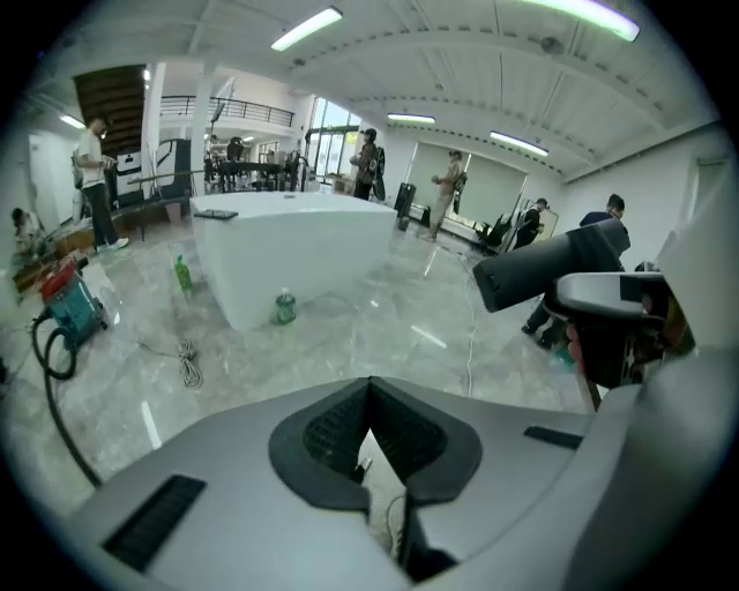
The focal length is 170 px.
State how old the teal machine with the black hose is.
I can't tell the machine's age from the photo.
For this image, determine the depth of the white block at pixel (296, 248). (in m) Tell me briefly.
Its depth is about 0.818 m.
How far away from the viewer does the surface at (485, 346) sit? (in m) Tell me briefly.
Its depth is about 1.119 m.
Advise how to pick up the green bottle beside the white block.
Grip it gently around its middle and keep it upright
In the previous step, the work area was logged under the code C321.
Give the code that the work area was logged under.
The work area was logged under the code C321.
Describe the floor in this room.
Shiny grey marble-look floor
